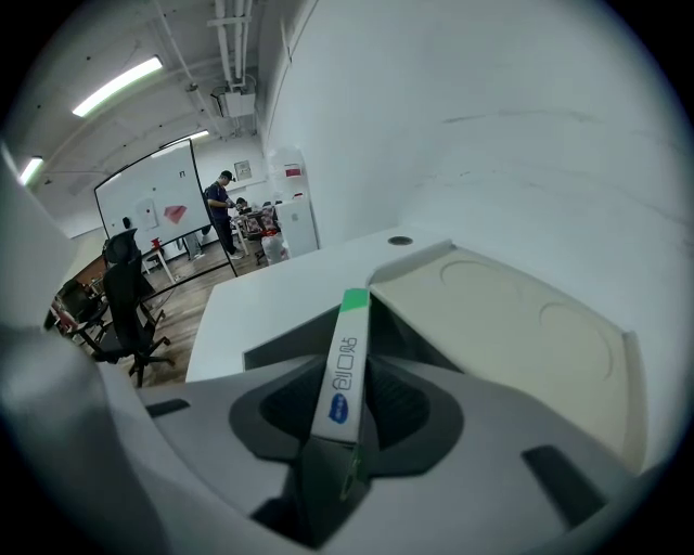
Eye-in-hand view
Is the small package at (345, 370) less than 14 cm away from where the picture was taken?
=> yes
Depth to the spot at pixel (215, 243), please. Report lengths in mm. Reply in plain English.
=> Looking through the camera, the spot at pixel (215, 243) is about 3778 mm away.
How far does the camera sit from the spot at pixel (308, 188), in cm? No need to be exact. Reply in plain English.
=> The range from the camera to the spot at pixel (308, 188) is 126 cm.
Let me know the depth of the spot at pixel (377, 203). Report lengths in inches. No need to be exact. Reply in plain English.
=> The spot at pixel (377, 203) has a depth from the camera of 24 in.
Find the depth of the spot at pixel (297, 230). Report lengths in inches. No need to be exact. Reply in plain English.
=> The camera sees the spot at pixel (297, 230) at a depth of 54 in.
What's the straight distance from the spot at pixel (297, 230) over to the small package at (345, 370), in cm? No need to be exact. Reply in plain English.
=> A straight line from the spot at pixel (297, 230) to the small package at (345, 370) would be 143 cm long.
